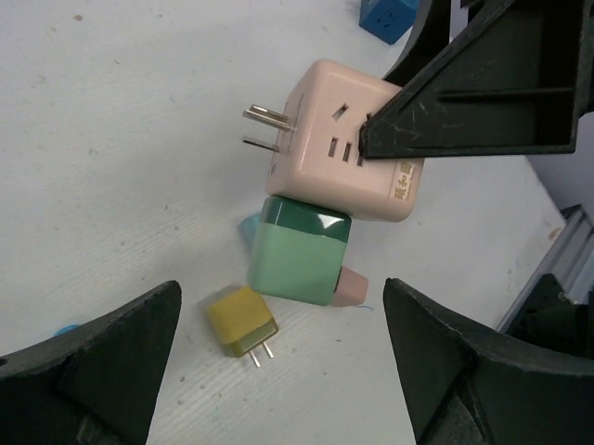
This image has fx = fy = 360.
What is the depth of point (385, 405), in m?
0.340
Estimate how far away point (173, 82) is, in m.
0.330
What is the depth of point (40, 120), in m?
0.269
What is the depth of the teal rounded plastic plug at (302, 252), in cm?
16.6
